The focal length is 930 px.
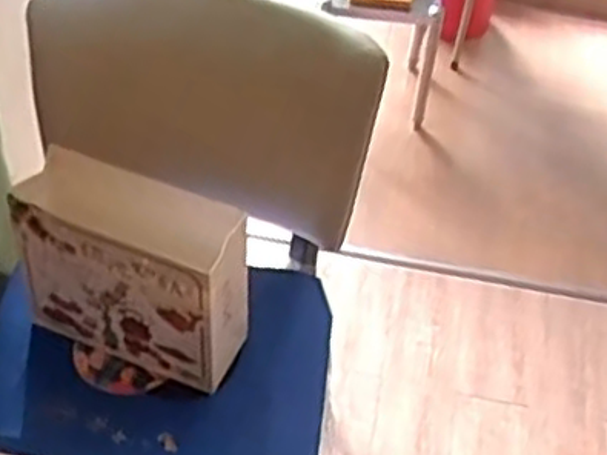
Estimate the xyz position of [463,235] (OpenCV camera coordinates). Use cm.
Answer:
(36.9, 1.9, 212.9)

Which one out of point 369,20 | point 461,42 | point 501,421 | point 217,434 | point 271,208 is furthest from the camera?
point 461,42

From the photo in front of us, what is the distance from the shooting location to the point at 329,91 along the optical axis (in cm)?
112.2

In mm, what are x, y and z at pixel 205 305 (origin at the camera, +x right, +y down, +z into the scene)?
(-107, 84, 1010)

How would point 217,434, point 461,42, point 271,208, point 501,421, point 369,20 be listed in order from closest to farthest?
point 217,434, point 271,208, point 501,421, point 369,20, point 461,42

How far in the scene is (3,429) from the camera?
106.6 centimetres

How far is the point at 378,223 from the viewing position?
6.969ft

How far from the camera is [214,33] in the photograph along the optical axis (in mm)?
1122

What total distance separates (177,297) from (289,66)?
307mm

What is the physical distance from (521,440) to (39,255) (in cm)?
98.6

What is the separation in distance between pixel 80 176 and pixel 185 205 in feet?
0.427

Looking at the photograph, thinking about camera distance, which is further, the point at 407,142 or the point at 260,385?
the point at 407,142

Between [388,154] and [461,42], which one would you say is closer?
[388,154]

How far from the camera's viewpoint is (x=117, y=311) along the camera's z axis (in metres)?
1.096

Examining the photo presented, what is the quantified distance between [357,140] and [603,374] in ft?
2.709

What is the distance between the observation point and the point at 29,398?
1085 mm

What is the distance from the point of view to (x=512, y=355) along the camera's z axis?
1.727m

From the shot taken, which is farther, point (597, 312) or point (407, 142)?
point (407, 142)

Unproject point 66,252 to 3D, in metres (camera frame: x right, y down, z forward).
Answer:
(-0.269, 0.029, 1.060)

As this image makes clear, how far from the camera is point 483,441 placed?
1663mm

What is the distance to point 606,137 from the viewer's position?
7.096 ft

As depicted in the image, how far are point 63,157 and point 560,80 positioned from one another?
1539mm

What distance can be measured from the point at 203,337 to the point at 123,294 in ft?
0.342
